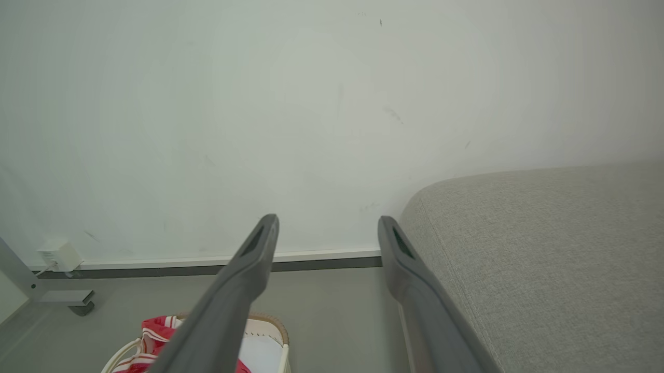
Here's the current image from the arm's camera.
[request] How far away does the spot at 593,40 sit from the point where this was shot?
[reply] around 42.1 centimetres
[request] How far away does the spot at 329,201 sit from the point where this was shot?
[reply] around 63.6 centimetres
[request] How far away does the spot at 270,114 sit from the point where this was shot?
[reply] around 53.0 centimetres
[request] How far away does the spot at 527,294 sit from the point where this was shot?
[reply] around 23.1 centimetres
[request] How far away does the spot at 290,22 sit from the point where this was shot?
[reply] around 44.2 centimetres
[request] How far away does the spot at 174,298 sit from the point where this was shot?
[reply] around 73.0 centimetres
